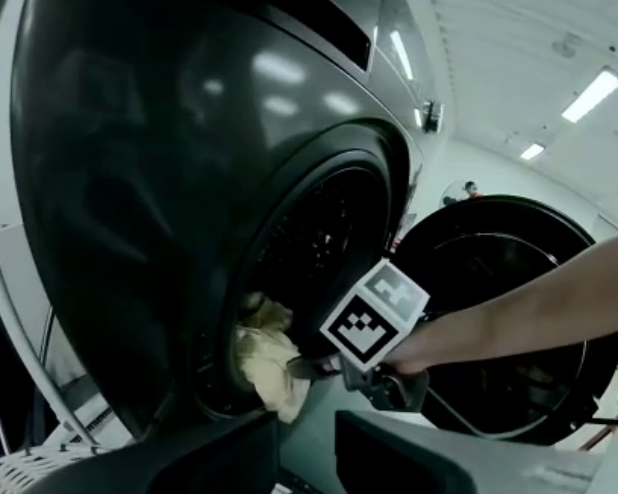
Give the depth of the spot at x=134, y=150 relative to the camera. Report lengths in centimeters. Tell me briefly. Maybe 8.2 cm.
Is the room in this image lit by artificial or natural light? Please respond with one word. Artificial
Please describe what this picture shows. A person's arm extends towards a dark front-loading machine with an open round door, holding a gripping device with black-and-white markers beside a cream cloth at the machine's opening.
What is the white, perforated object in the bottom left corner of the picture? A white basket
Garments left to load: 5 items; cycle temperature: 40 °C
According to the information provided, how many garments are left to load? 5 items
